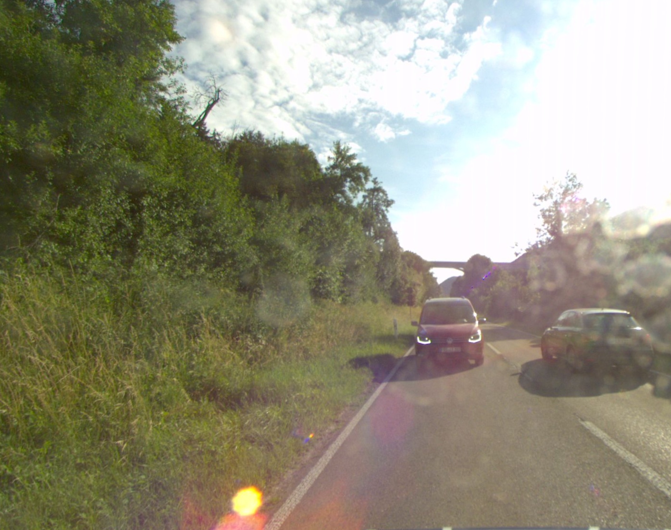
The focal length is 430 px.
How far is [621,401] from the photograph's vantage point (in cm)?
611

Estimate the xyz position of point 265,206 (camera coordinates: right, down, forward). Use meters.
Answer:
(-2.20, -1.98, 16.84)

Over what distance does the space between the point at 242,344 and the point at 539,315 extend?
114ft

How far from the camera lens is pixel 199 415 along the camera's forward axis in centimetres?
627

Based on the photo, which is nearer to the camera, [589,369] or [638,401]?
[638,401]

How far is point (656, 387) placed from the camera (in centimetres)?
635

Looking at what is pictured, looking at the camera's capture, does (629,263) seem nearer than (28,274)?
No

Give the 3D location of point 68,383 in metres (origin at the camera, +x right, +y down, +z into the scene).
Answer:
(-2.73, 1.31, 5.45)

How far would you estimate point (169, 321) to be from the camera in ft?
27.6

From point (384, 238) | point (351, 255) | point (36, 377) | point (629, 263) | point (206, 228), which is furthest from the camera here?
point (384, 238)

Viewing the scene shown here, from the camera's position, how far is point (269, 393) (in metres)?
7.20

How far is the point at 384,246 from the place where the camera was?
44.4 m

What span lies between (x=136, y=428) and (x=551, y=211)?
36.4 meters

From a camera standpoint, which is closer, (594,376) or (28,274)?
(594,376)

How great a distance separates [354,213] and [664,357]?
2014cm

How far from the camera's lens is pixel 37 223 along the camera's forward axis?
27.1 ft

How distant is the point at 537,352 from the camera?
44.1ft

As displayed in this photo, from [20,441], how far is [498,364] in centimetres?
975

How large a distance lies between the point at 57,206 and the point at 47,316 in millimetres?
2355

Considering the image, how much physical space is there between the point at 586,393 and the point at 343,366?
555 centimetres

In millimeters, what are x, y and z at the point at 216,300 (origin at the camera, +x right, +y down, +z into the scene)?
(-2406, 829, 10449)

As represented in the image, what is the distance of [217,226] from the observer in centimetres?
1233

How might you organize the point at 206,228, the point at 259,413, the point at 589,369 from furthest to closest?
the point at 206,228
the point at 589,369
the point at 259,413
